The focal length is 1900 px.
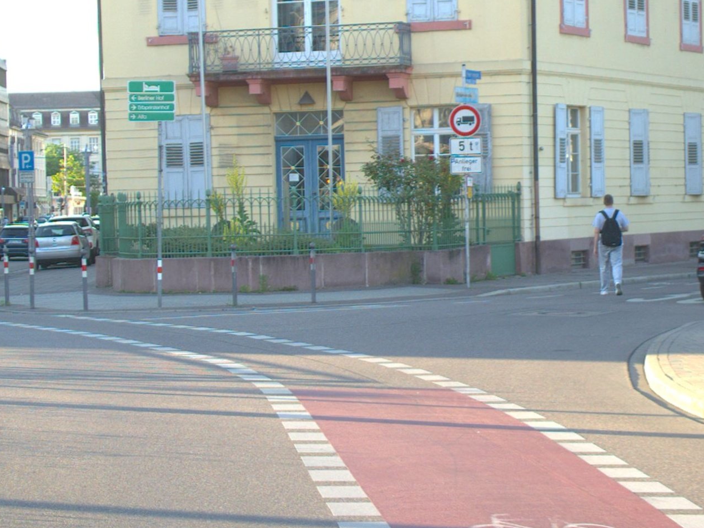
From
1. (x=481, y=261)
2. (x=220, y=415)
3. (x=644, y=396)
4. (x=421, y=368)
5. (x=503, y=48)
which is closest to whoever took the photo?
(x=220, y=415)

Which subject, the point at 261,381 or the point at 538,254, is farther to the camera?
the point at 538,254

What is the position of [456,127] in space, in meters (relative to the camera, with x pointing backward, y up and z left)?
(-40.67, 2.90, -2.24)

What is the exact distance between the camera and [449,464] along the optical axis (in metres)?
12.8

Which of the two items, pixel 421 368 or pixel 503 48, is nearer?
pixel 421 368

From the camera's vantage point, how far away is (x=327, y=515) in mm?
10461

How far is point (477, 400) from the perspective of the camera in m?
17.0

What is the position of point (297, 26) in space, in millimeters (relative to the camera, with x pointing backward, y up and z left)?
(-41609, 5166, 1198)

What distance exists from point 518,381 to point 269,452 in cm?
622

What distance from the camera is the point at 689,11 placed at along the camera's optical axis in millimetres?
47026

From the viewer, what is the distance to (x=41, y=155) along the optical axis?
2230 inches

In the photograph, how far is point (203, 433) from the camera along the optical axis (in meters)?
14.3

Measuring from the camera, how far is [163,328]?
2795 centimetres

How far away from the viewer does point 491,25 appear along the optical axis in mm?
40199

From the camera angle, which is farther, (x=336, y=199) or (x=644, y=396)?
(x=336, y=199)

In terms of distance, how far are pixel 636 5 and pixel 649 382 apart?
2655cm

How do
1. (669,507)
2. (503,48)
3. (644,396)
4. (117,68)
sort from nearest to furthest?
(669,507) < (644,396) < (503,48) < (117,68)

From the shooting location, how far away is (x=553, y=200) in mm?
40282

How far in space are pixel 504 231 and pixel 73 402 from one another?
23112 mm

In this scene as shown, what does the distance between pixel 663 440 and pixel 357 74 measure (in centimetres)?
2712

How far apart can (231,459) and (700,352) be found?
9.61 meters

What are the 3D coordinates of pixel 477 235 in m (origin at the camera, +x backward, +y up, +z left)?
(-37.88, 0.56, -2.50)

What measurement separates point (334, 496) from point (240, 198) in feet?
101
